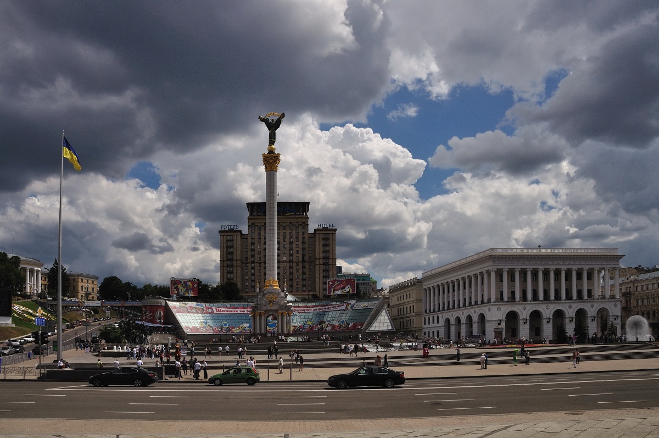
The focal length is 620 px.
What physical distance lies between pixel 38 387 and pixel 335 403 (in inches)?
859

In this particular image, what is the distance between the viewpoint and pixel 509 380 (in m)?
42.2

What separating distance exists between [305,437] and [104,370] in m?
31.0

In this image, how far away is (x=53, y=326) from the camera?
5422 centimetres

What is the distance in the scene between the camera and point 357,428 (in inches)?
886

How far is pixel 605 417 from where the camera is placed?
76.3 ft

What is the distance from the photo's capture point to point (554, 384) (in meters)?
36.6

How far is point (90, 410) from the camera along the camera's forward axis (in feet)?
92.3

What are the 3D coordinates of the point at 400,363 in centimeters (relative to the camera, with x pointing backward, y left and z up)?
(-6088, -695, -1411)

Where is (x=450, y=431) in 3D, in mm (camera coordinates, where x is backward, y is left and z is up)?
(-20969, -4074, -7150)

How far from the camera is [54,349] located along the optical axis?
249 ft

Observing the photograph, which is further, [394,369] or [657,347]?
[657,347]

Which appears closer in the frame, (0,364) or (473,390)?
(473,390)

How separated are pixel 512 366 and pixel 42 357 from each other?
51030 mm

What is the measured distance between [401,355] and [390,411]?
4385 cm

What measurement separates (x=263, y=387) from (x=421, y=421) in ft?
59.8

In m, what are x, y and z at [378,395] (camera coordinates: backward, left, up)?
(-33.12, -2.61, -9.40)

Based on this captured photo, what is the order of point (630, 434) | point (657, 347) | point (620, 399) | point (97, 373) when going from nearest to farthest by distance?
point (630, 434) < point (620, 399) < point (97, 373) < point (657, 347)

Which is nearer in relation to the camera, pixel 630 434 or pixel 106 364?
pixel 630 434

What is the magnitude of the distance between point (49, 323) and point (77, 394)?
1921 cm

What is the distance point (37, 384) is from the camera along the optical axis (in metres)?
43.6

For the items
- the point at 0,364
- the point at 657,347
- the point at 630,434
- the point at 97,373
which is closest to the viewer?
the point at 630,434

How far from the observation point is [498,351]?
6912 cm
